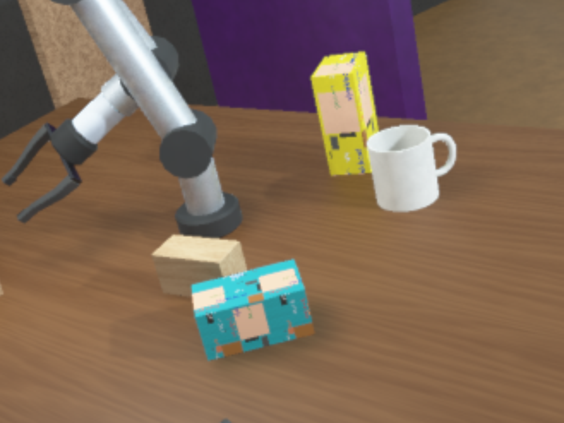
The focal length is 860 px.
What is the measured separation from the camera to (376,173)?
1.211 metres

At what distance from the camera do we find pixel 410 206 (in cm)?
120.8

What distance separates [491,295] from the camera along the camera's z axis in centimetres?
100.0

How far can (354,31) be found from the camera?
290.8 cm

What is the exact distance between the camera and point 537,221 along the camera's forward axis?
112.0cm

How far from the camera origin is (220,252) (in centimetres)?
108.5

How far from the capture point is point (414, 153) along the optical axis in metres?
1.175

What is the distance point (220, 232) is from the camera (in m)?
1.246
